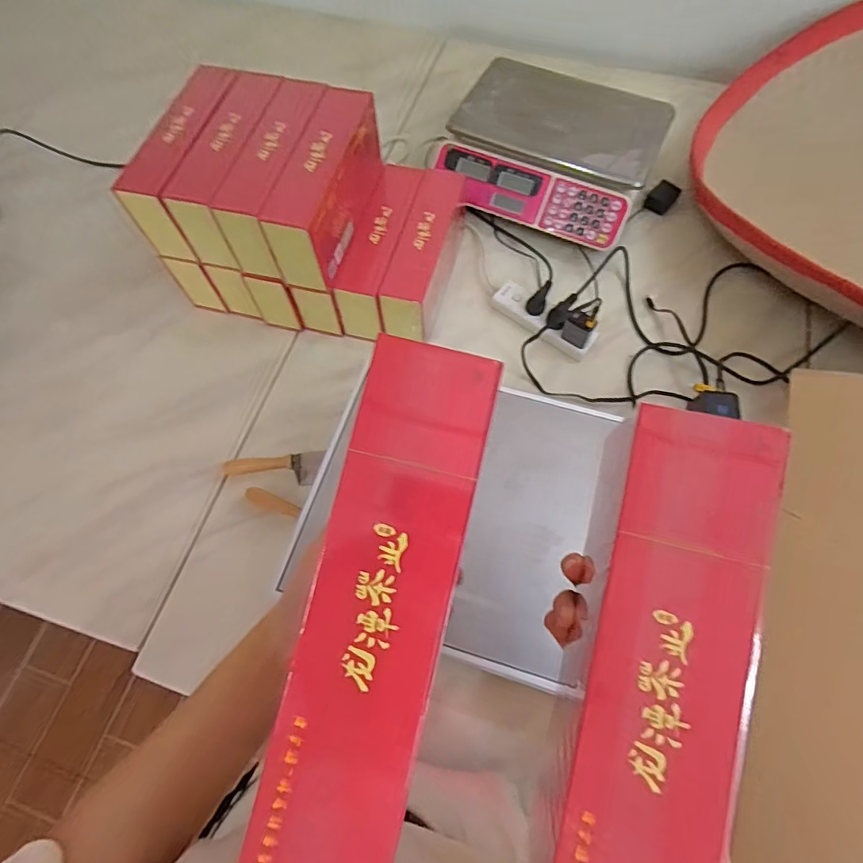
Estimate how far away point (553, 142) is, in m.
0.847
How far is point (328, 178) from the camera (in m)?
0.661
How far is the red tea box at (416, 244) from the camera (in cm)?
79.6
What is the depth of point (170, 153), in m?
0.703
